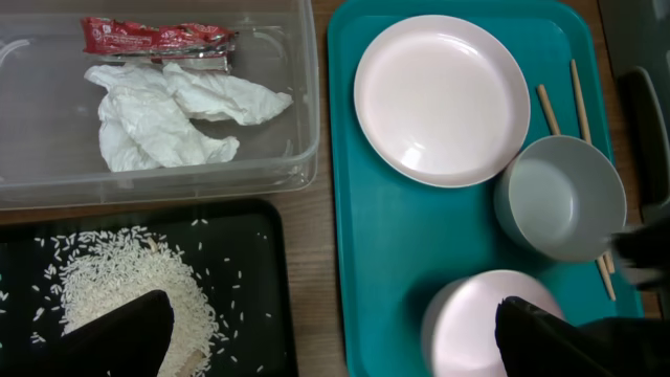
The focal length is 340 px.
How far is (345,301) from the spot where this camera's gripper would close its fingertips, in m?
0.23

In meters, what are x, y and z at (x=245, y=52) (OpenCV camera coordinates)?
(-0.094, -0.141, 0.351)

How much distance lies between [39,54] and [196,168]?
23.1 centimetres

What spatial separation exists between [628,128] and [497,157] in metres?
0.18

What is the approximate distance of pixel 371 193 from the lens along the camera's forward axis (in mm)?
344

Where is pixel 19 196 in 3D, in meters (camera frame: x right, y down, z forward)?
(-0.279, 0.006, 0.297)

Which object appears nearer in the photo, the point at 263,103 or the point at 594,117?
the point at 263,103

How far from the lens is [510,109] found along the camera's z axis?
0.37 m

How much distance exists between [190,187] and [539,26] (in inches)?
16.93

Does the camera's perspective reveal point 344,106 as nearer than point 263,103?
No

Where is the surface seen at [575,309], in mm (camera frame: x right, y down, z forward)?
(246, 123, 346)

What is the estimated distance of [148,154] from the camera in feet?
0.92

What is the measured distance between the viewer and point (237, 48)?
0.35 m

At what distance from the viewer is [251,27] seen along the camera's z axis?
356mm

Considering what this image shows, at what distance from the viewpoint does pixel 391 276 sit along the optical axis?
33.2 cm

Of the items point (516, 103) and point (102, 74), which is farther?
point (516, 103)

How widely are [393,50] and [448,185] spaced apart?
0.513ft

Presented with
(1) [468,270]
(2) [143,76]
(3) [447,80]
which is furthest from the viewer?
(3) [447,80]

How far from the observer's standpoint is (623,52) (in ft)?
1.28

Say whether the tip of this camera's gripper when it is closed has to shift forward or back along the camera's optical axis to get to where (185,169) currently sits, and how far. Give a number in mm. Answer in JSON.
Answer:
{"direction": "forward", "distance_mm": 159}

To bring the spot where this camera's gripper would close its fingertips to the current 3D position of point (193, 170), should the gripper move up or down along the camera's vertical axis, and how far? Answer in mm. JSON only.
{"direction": "up", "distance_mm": 48}

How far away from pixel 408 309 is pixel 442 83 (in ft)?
0.79

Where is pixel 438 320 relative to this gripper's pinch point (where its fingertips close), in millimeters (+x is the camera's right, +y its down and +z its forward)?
(77, 64, 157)

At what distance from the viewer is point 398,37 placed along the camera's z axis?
362 millimetres

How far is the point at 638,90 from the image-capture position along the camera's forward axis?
0.38m

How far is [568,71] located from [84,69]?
524mm

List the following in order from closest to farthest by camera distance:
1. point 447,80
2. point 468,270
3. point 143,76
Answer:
point 143,76 → point 468,270 → point 447,80
